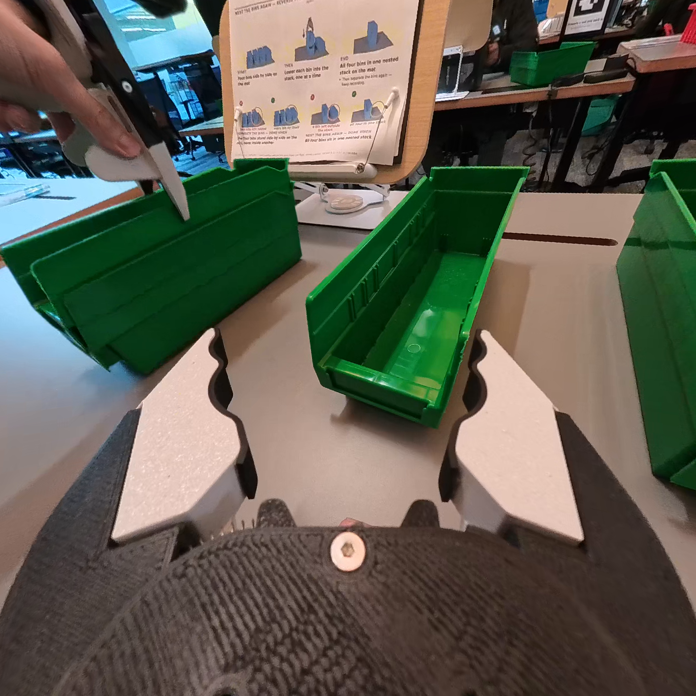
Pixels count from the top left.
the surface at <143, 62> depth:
431.2 cm
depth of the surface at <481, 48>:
123.3 cm
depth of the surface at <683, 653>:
4.2 cm
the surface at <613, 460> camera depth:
19.5 cm
